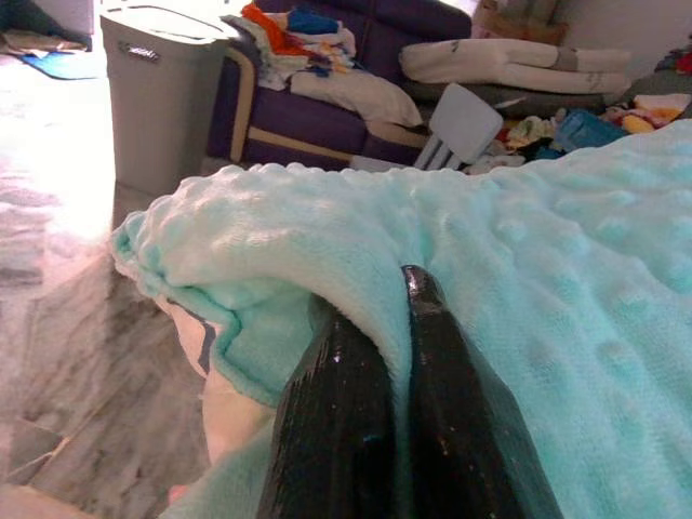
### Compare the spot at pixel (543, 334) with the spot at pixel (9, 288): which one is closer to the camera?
the spot at pixel (543, 334)

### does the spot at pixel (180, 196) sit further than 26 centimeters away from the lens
no

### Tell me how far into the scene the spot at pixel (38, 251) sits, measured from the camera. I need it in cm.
124.5 centimeters

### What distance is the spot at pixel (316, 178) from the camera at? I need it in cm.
13.4 centimeters

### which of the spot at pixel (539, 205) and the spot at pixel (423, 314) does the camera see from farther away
the spot at pixel (539, 205)

